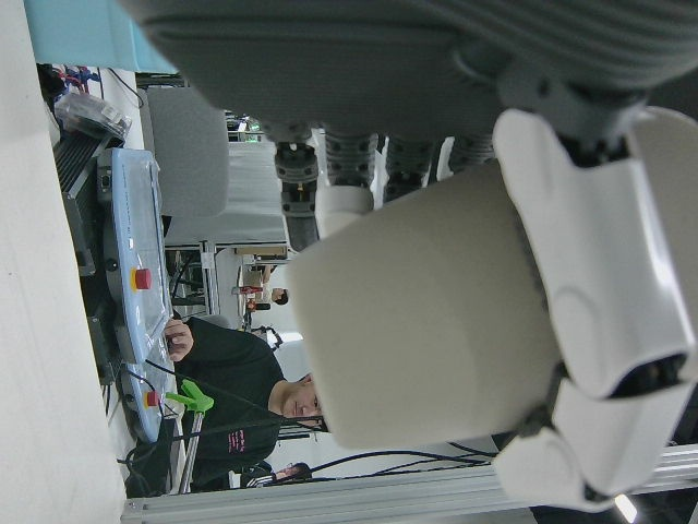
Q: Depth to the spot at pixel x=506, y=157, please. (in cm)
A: 8.4 centimeters
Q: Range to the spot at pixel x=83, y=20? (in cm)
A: 45.3 centimeters
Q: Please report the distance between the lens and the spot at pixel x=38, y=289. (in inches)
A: 17.7 inches
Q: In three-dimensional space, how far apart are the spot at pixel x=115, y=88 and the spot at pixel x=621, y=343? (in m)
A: 1.054 meters
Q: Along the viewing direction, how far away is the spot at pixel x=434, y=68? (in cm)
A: 8.4 centimeters
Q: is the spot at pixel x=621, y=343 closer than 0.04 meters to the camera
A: no
